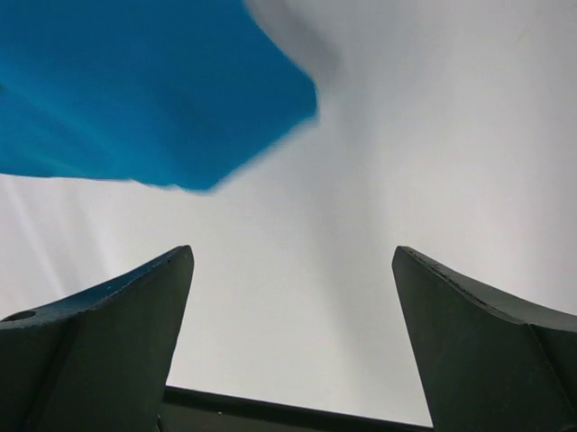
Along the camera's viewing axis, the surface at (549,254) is 294 mm out.
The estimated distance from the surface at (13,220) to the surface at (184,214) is 328 mm.
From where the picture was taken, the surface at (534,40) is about 246 mm away.
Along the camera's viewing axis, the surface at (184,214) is 414 mm out.
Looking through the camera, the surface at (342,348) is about 410 mm away.
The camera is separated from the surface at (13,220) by 538 mm.
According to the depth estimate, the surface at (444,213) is 312 mm from the camera.
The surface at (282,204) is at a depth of 364 mm.
